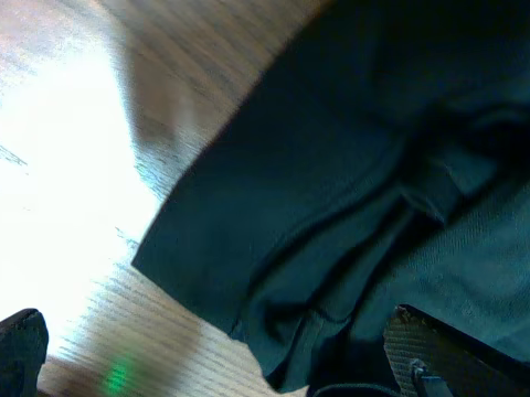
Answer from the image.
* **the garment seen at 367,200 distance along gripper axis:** 6.6 centimeters
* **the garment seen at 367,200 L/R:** right
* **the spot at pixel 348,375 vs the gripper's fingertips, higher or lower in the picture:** lower
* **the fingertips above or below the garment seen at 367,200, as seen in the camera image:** below
